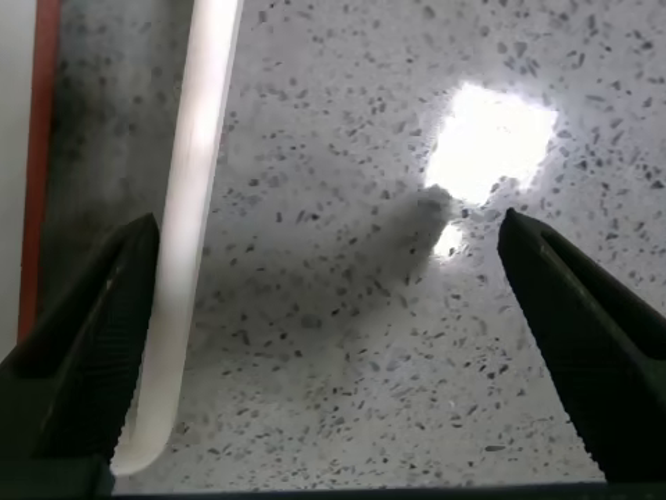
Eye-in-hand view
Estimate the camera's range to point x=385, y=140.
0.14 metres
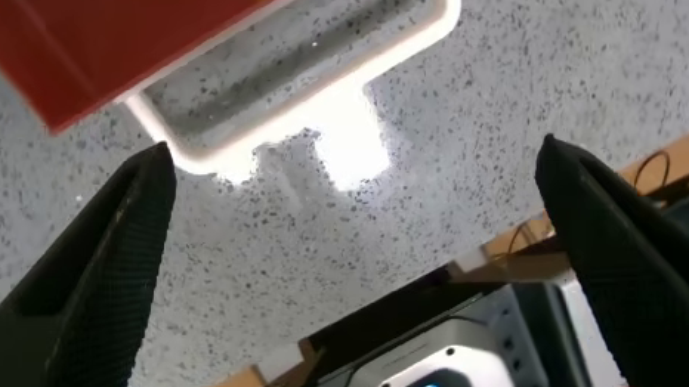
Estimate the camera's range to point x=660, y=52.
0.30 metres
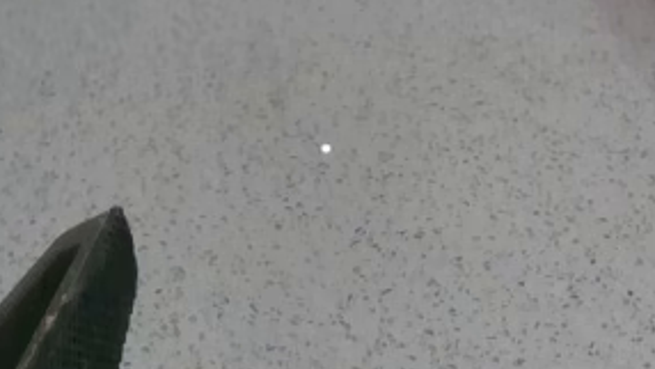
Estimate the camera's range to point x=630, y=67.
0.47 metres
